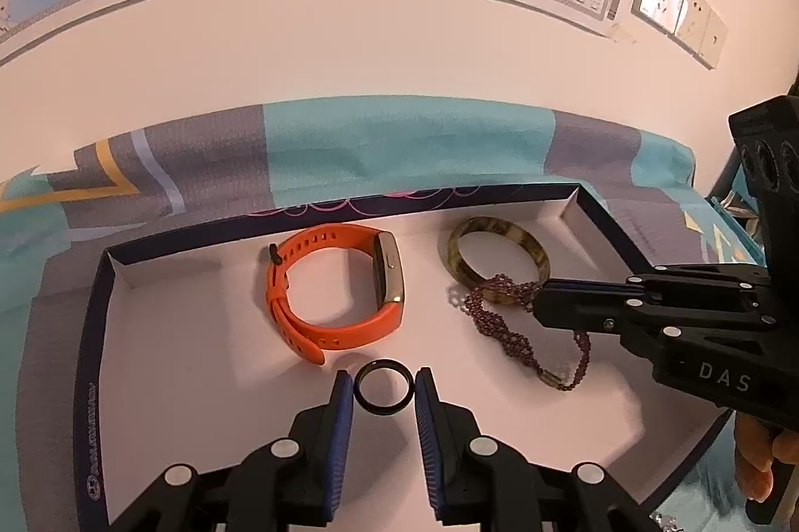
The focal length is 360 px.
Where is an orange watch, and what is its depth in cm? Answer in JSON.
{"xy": [309, 341], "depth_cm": 13.5}
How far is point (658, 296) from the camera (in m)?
0.139
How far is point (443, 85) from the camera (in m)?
0.241
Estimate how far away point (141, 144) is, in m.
0.180
